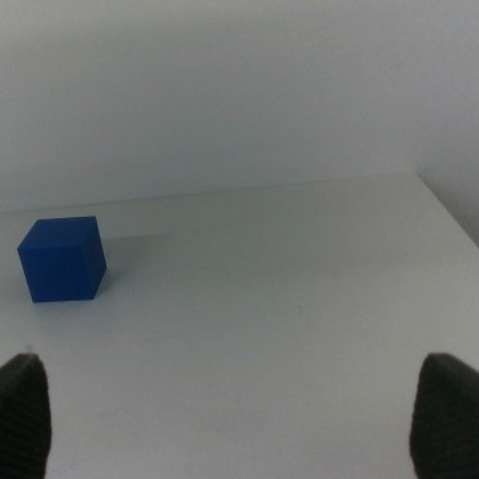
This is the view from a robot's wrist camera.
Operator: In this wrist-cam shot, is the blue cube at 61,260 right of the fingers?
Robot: No
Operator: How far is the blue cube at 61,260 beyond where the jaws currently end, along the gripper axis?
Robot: The blue cube at 61,260 is 0.332m ahead.
